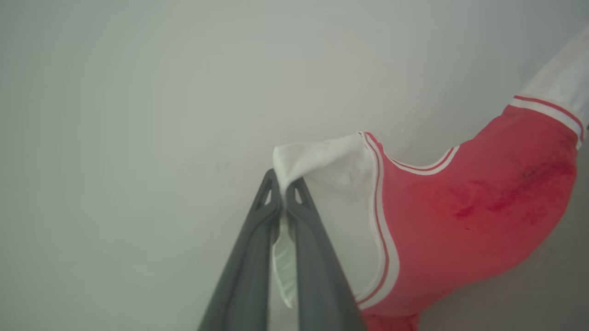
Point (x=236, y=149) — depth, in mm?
It's about 323 mm away.
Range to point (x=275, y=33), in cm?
The camera is 29.1 cm from point (x=275, y=33).
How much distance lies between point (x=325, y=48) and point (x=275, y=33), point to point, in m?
Around 0.072 m.
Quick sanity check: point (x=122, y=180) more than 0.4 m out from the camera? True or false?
False.
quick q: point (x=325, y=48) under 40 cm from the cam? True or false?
True.
